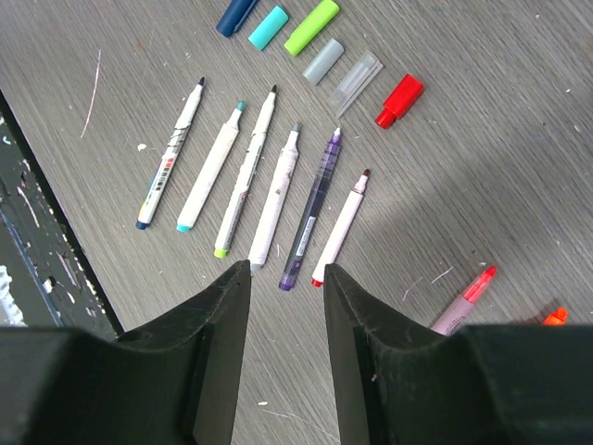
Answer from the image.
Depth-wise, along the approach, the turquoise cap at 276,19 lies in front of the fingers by 19 centimeters.
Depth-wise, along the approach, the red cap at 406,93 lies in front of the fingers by 12 centimeters.
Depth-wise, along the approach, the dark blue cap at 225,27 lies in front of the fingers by 20 centimeters.
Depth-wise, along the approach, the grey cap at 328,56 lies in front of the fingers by 16 centimeters.
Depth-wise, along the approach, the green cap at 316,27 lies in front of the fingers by 17 centimeters.
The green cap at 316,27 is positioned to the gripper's right.
